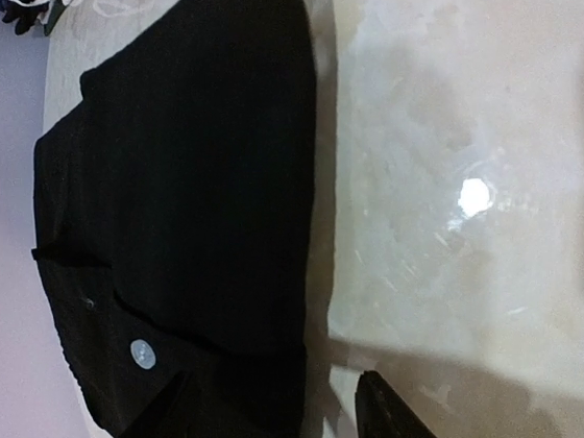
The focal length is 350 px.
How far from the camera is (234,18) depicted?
0.090 m

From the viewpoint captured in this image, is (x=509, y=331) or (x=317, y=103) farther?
(x=317, y=103)

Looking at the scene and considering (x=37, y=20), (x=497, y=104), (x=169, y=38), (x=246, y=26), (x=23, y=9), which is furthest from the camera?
(x=37, y=20)

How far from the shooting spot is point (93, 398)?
0.660 ft

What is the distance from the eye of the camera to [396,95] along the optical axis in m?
0.083

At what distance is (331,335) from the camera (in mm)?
106

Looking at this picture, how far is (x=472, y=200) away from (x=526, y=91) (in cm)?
2.8

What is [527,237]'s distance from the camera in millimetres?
66

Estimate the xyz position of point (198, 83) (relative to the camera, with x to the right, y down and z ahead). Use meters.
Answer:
(-0.028, -0.041, 0.099)

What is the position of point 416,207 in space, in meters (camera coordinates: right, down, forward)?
(0.031, -0.003, 0.084)

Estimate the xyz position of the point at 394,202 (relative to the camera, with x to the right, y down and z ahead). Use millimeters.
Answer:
(26, -4, 88)

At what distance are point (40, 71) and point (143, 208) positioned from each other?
1.591ft

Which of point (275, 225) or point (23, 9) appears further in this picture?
point (23, 9)

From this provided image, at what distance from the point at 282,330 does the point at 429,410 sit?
49mm

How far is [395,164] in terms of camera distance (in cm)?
8.6

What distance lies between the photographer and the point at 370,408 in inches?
3.11

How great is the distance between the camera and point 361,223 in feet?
0.311

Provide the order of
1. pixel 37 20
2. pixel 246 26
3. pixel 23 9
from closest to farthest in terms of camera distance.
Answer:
pixel 246 26 < pixel 23 9 < pixel 37 20

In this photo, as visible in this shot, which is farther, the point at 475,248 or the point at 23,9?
the point at 23,9

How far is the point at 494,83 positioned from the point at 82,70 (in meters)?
0.319

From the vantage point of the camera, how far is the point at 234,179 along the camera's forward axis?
97mm

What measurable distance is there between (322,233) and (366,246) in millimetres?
15
